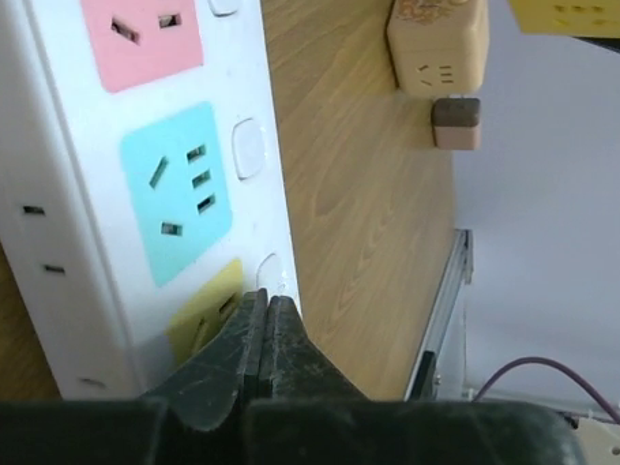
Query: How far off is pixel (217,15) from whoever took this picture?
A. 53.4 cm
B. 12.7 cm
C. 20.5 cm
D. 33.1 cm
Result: B
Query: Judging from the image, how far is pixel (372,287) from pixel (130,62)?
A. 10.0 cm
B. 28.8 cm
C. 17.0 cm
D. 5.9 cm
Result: B
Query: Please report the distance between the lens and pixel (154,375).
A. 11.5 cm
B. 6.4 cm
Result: A
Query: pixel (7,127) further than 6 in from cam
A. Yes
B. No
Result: B
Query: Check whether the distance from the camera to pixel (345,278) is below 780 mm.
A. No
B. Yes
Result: B
